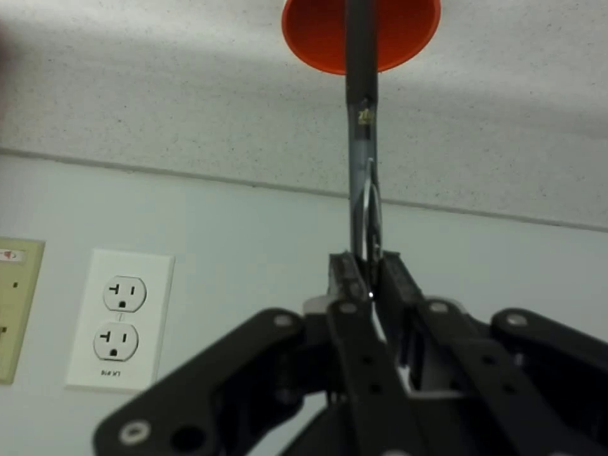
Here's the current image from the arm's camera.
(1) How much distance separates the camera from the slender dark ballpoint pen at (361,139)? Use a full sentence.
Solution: The slender dark ballpoint pen at (361,139) appears at a camera distance of 167 millimetres.
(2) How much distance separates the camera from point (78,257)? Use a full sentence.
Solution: Point (78,257) appears at a camera distance of 380 millimetres.
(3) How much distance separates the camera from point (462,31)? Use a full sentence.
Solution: Point (462,31) appears at a camera distance of 382 millimetres.
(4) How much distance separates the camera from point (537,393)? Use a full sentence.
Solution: Point (537,393) appears at a camera distance of 90 millimetres.
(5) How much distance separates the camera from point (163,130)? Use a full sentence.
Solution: Point (163,130) appears at a camera distance of 427 millimetres.
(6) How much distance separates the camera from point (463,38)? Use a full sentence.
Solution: Point (463,38) appears at a camera distance of 387 millimetres.
